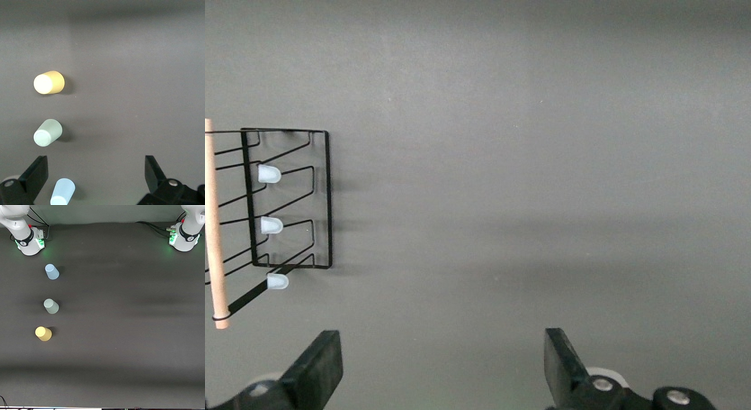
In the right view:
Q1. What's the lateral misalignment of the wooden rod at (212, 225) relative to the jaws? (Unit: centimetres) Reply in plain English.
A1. About 28.2cm left.

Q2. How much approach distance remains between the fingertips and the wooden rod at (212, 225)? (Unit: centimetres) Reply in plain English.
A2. Approximately 23.7cm.

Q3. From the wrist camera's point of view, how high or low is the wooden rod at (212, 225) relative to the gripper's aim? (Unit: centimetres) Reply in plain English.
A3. You need 3.5cm up.

